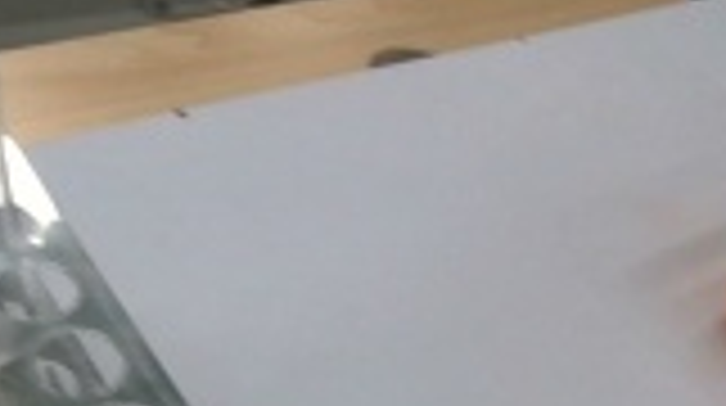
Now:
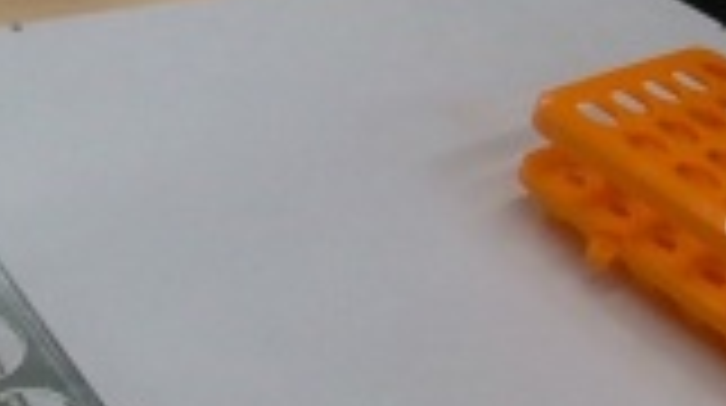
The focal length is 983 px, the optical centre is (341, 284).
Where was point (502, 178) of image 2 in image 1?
[707, 294]
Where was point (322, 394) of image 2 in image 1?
out of view
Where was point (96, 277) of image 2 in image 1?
out of view
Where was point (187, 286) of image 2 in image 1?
out of view
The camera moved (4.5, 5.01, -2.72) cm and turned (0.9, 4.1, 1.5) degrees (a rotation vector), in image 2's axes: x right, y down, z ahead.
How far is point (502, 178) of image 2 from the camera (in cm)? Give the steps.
Match in image 1: (707, 294)
Lens distortion: small
With the camera's turn undone = (707, 294) rotated by (-0.9, -4.1, -1.5) degrees = (629, 301)
Parallax in x = 629 - 502 = 127 px
Pixels from centre = 629 - 341 = 288 px
Depth = (focal length · move right - pixels from centre · move ahead) / parallax = (983 · 4.5 - 288 · (-2.72)) / 127 = (4423.5 - (-783.36)) / 127 = 5206.86 / 127 = 41.0 cm
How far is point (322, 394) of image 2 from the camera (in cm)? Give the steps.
Match in image 1: out of view, so can't triangulate
Estimated depth ≈ 29.5 cm
